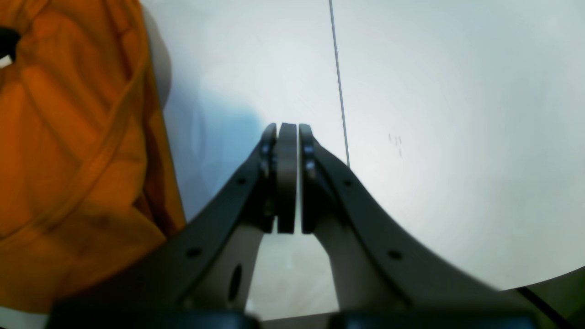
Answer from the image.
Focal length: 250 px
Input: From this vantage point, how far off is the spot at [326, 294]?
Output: about 183 mm
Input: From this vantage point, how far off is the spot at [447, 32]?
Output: about 165 mm
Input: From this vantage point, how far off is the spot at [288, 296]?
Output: about 182 mm
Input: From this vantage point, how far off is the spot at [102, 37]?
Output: about 146 mm
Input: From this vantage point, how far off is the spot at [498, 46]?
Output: about 167 mm
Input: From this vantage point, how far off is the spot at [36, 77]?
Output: about 141 mm
